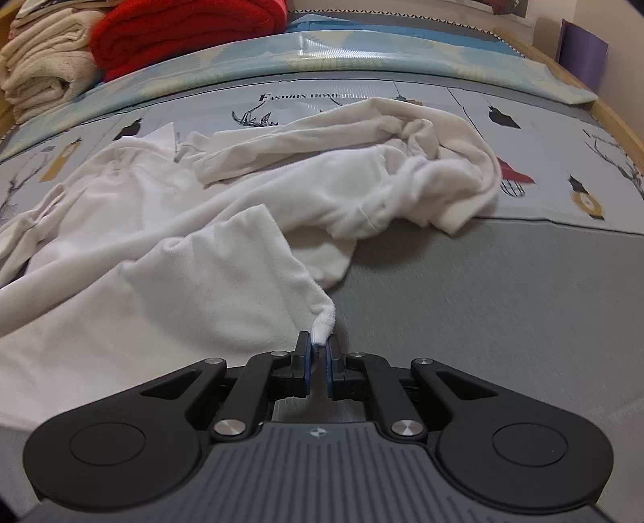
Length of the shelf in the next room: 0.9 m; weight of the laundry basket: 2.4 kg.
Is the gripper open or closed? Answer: Closed, or nearly so
is the folded red blanket @ (181, 31) behind the spot at pixel (197, 178) depth-wise
Answer yes or no. Answer: Yes.
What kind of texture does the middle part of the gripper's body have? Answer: Parallel ridges
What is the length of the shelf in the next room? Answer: 0.9 m
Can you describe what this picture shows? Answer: A black two-fingered gripper holds the edge of a crumpled white garment on a grey surface, with folded red and cream towels stacked at the back left.
